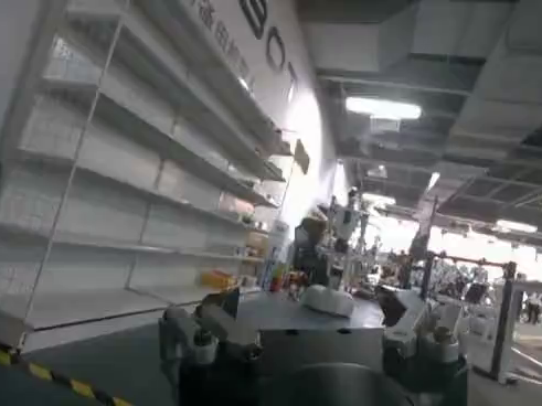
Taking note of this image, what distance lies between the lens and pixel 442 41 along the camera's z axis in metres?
4.387

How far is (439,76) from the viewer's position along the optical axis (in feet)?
15.981

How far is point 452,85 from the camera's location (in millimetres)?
4794

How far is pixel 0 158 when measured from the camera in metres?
1.488

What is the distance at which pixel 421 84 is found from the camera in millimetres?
4967

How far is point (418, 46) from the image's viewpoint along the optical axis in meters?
4.624

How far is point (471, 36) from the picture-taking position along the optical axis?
4139 mm

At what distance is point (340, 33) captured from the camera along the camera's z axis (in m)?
4.413
